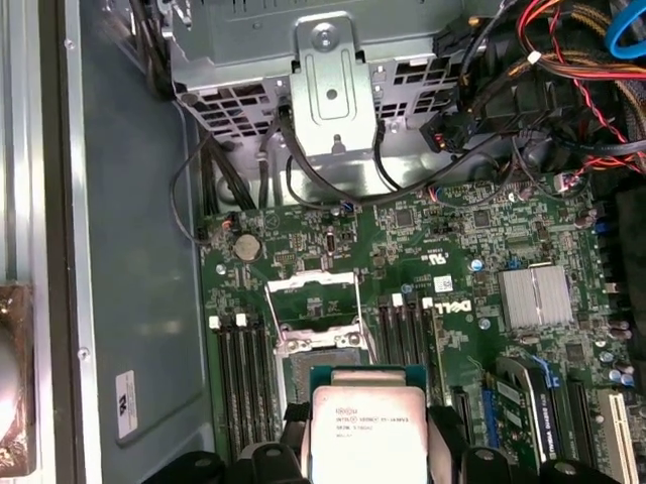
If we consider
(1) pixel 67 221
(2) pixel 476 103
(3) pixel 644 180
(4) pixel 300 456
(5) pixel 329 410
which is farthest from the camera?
(3) pixel 644 180

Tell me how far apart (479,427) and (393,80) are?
0.254m

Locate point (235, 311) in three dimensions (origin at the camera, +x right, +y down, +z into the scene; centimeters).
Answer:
(-6.8, 5.0, 30.9)

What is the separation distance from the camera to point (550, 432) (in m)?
0.222

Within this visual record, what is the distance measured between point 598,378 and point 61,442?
0.335 meters

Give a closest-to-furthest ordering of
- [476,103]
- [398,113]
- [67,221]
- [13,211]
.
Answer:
[67,221] → [476,103] → [398,113] → [13,211]

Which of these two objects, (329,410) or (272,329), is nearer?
(329,410)

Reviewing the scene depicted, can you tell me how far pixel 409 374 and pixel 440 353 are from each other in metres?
0.157

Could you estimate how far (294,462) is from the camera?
0.103 metres

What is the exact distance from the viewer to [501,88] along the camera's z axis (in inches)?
9.17

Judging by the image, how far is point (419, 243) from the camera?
30.5 centimetres

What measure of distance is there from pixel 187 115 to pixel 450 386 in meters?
0.295

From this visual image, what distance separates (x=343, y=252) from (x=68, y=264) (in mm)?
188

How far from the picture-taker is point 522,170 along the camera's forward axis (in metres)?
0.299

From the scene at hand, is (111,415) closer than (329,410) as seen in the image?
No

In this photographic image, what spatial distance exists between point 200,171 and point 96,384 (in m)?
0.213

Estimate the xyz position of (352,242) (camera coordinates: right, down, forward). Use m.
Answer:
(0.023, -0.004, 0.309)

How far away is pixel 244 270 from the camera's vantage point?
12.29 inches

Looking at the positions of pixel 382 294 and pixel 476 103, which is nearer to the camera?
pixel 476 103

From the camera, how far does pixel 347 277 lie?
1.004 ft

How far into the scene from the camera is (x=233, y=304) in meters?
0.311

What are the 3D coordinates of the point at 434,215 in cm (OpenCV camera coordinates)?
(8.6, -2.4, 30.7)

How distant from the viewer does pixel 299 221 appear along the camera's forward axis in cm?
31.3
